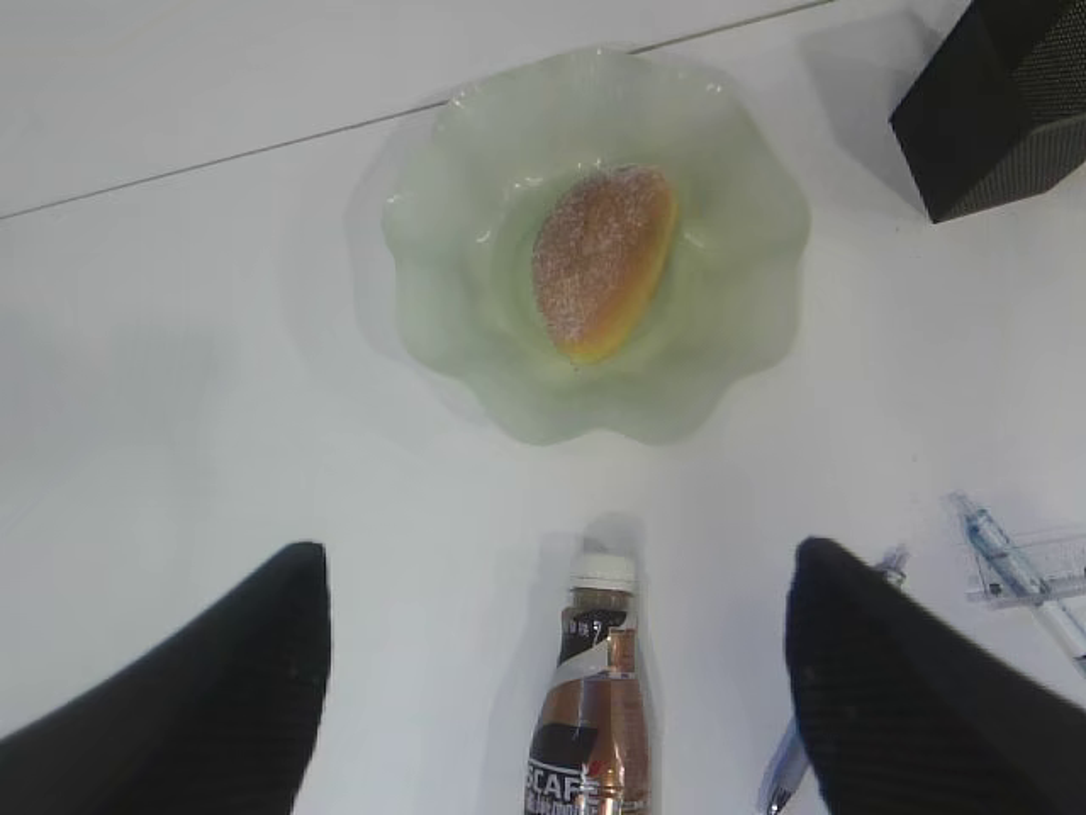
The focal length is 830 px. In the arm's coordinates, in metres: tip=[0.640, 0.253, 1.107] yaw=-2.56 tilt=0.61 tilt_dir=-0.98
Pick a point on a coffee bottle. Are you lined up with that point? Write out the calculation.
Coffee bottle: at (589, 742)
Where the gripper would land if it went straight down: (553, 591)
Offset right in the image ~ 0.016 m
Offset up in the image ~ -0.065 m
Image right, in the arm's axes = (cos(yaw), sin(yaw)) = (cos(-2.56), sin(-2.56)) = (-0.836, -0.549)
Image up, in the arm's axes = (-sin(yaw), cos(yaw)) = (0.549, -0.836)
Move = offset right * image right + offset up * image up = 0.016 * (-0.836, -0.549) + (-0.065) * (0.549, -0.836) = (-0.049, 0.046) m
New position = tip + move = (0.640, 0.253) + (-0.049, 0.046) = (0.591, 0.299) m
Length of the move = sqrt((-0.049)**2 + 0.046**2) = 0.067 m
Lined up (within 0.02 m)? 0.067 >= 0.02, so no
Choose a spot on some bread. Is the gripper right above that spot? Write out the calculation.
Bread: at (604, 236)
Where the gripper would land if it went straight down: (553, 591)
Offset right in the image ~ 0.025 m
Offset up in the image ~ 0.170 m
Image right, in the arm's axes = (cos(yaw), sin(yaw)) = (cos(-2.56), sin(-2.56)) = (-0.836, -0.549)
Image up, in the arm's axes = (-sin(yaw), cos(yaw)) = (0.549, -0.836)
Move = offset right * image right + offset up * image up = 0.025 * (-0.836, -0.549) + 0.170 * (0.549, -0.836) = (0.072, -0.156) m
New position = tip + move = (0.640, 0.253) + (0.072, -0.156) = (0.712, 0.097) m
Length of the move = sqrt(0.072**2 + (-0.156)**2) = 0.172 m
Lined up (within 0.02 m)? 0.172 >= 0.02, so no
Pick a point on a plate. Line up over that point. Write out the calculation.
Plate: at (526, 131)
Where the gripper would land if it went straight down: (553, 591)
Offset right in the image ~ -0.015 m
Offset up in the image ~ 0.248 m
Image right, in the arm's axes = (cos(yaw), sin(yaw)) = (cos(-2.56), sin(-2.56)) = (-0.836, -0.549)
Image up, in the arm's axes = (-sin(yaw), cos(yaw)) = (0.549, -0.836)
Move = offset right * image right + offset up * image up = -0.015 * (-0.836, -0.549) + 0.248 * (0.549, -0.836) = (0.149, -0.199) m
New position = tip + move = (0.640, 0.253) + (0.149, -0.199) = (0.789, 0.054) m
Length of the move = sqrt(0.149**2 + (-0.199)**2) = 0.249 m
Already lined up (within 0.02 m)? 0.249 >= 0.02, so no
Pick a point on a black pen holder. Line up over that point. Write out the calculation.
Black pen holder: at (990, 126)
Where the gripper would land if it went straight down: (553, 591)
Offset right in the image ~ 0.211 m
Offset up in the image ~ 0.221 m
Image right, in the arm's axes = (cos(yaw), sin(yaw)) = (cos(-2.56), sin(-2.56)) = (-0.836, -0.549)
Image up, in the arm's axes = (-sin(yaw), cos(yaw)) = (0.549, -0.836)
Move = offset right * image right + offset up * image up = 0.211 * (-0.836, -0.549) + 0.221 * (0.549, -0.836) = (-0.055, -0.301) m
New position = tip + move = (0.640, 0.253) + (-0.055, -0.301) = (0.585, -0.048) m
Length of the move = sqrt((-0.055)**2 + (-0.301)**2) = 0.306 m
Already lined up (within 0.02 m)? 0.306 >= 0.02, so no
